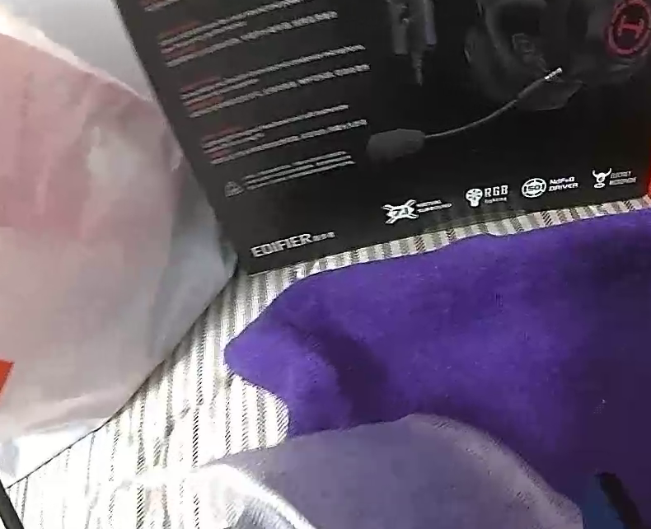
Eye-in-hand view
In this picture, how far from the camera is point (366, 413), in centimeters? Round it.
17 centimeters

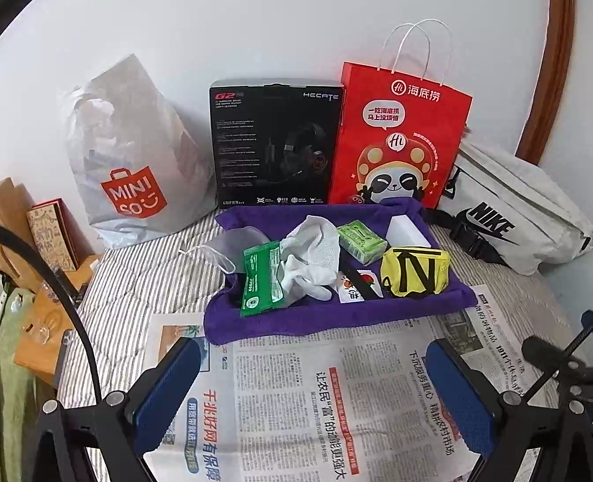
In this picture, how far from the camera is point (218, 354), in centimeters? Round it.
30 centimeters

